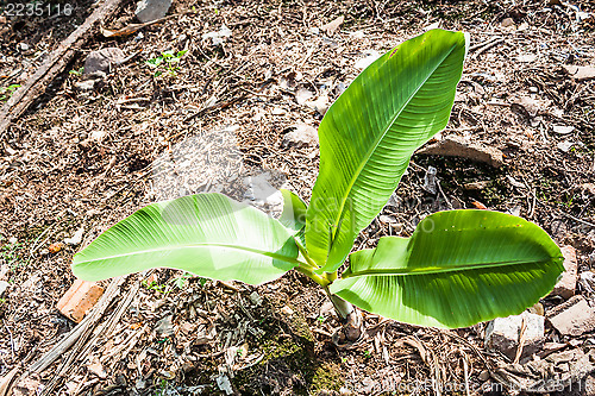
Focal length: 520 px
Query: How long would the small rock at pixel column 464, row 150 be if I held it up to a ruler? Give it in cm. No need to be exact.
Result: 15 cm
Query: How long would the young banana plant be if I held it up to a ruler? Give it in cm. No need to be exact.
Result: 61 cm
